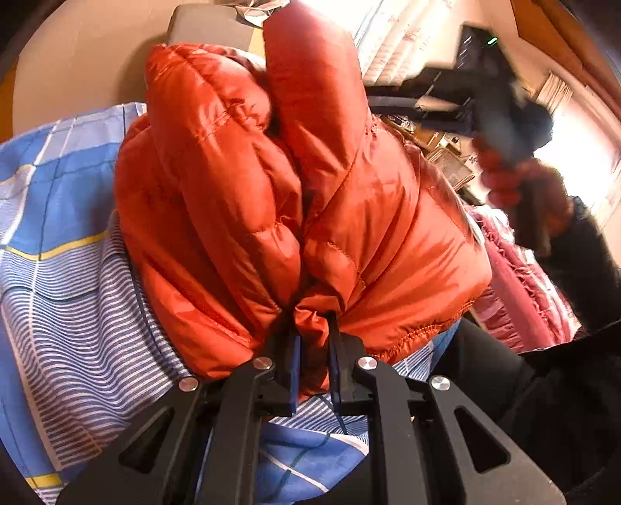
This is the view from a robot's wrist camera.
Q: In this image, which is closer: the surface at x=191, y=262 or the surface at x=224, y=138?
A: The surface at x=224, y=138
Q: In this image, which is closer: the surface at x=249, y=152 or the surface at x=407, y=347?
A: The surface at x=249, y=152
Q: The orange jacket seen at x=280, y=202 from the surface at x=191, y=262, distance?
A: ~5.7 cm
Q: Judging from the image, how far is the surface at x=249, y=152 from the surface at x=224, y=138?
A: ~1.3 cm
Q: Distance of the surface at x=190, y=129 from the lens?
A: ~8.2 cm
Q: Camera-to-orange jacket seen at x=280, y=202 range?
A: ~10.2 cm
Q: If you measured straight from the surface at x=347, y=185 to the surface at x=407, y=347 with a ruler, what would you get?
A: ~8.5 cm
